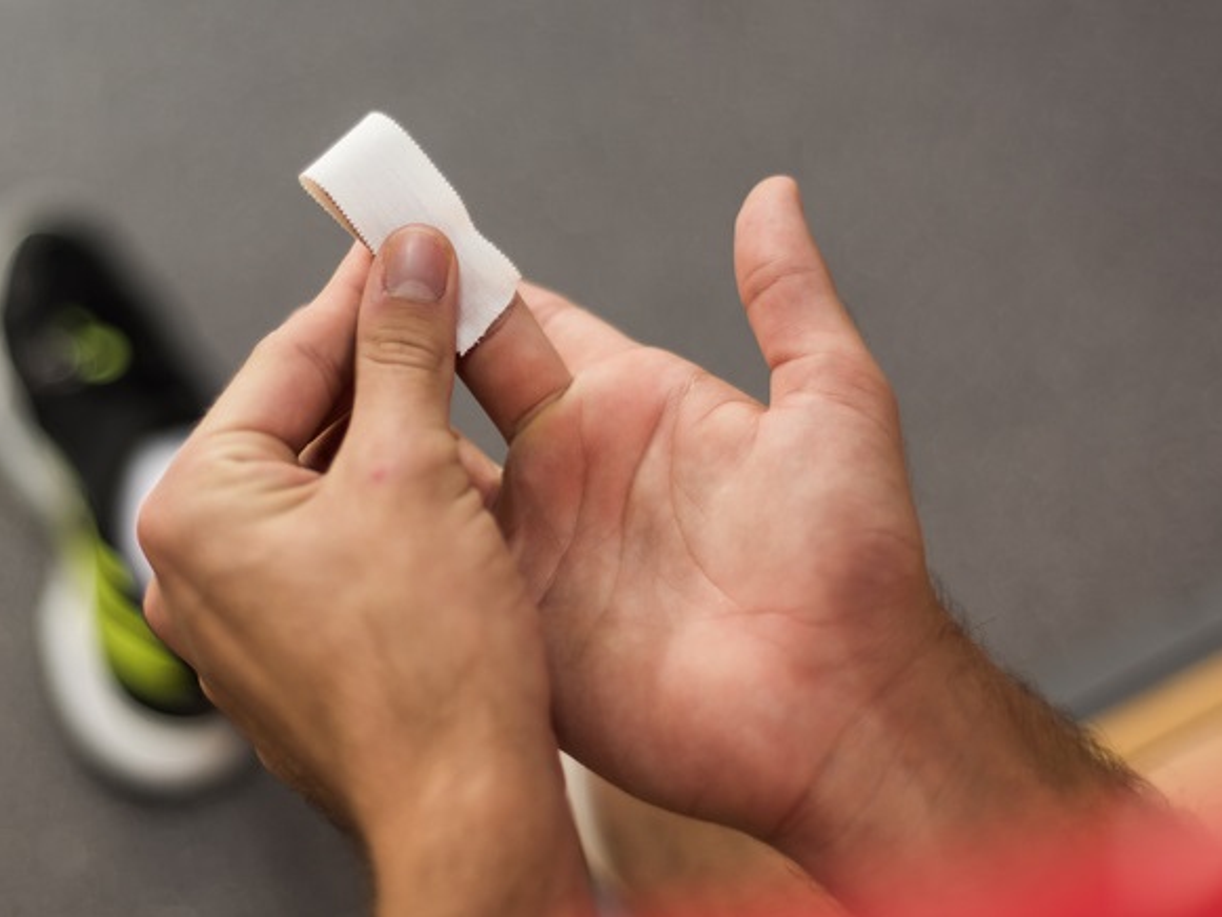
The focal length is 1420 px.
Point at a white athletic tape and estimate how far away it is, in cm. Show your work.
Location: (402, 198)
Edges: (337, 141), (507, 308)
Apparent size = √((507 − 337)² + (308 − 141)²) = 238 px
True size ≈ 6.3 cm
Distance from the camera = focal length × true size ÷ apparent size = 1420 × 6.3 ÷ 238 = 37.6 cm
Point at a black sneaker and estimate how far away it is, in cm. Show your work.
Location: (87, 474)
Edges: (24, 196), (158, 793)
Apparent size = √((158 − 24)² + (793 − 196)²) = 612 px
True size ≈ 26.1 cm
Distance from the camera = focal length × true size ÷ apparent size = 1420 × 26.1 ÷ 612 = 60.6 cm
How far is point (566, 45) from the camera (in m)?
0.725
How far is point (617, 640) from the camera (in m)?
0.379
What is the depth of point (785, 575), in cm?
36.9
